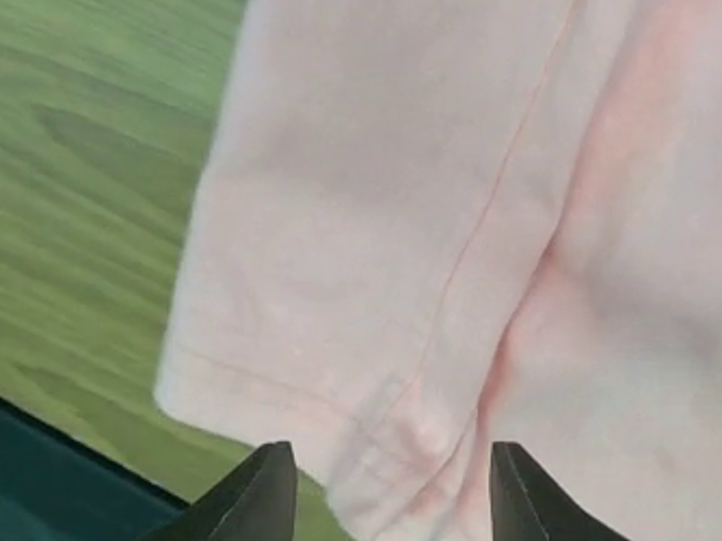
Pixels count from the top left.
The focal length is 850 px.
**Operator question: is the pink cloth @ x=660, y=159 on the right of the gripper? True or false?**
True

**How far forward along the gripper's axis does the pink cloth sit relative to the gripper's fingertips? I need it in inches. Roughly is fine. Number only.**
4

